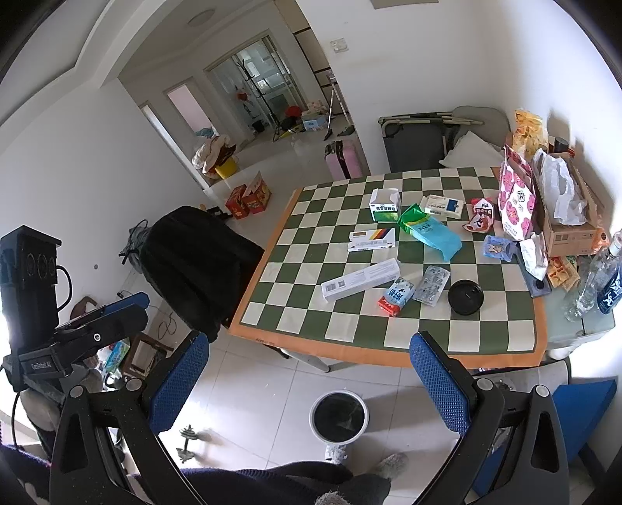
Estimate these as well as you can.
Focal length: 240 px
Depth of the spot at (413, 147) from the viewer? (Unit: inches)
50.0 in

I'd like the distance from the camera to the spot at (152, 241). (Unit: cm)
102.9 cm

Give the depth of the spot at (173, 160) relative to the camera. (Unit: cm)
230.4 cm

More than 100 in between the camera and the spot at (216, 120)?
Yes

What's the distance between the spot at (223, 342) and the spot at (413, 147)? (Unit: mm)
1901 mm

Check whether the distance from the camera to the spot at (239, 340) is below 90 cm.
No

